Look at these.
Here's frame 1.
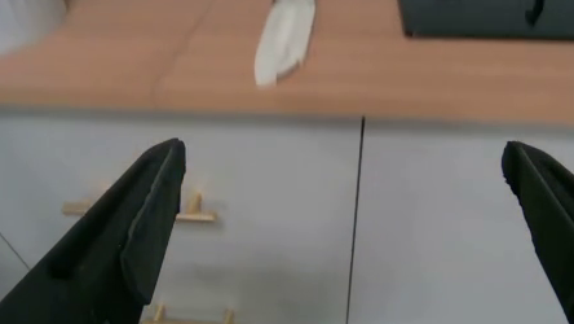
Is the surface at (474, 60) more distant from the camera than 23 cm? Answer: yes
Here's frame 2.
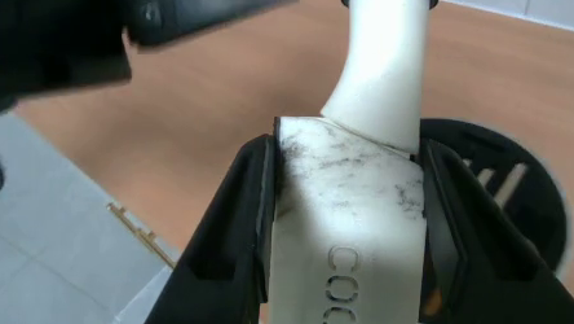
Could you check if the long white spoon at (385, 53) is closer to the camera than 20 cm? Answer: yes
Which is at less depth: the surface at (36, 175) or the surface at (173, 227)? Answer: the surface at (173, 227)
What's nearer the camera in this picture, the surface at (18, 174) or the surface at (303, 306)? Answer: the surface at (303, 306)
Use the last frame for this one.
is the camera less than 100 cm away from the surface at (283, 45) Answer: yes
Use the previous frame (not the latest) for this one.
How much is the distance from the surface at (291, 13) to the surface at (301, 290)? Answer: ~31.7 cm
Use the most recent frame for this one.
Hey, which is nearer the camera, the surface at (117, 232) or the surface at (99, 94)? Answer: the surface at (99, 94)
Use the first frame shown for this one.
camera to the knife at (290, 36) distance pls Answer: ~33.8 cm
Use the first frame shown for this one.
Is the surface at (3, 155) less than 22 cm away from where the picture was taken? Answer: no
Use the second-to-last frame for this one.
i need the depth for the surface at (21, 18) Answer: ~37.6 cm
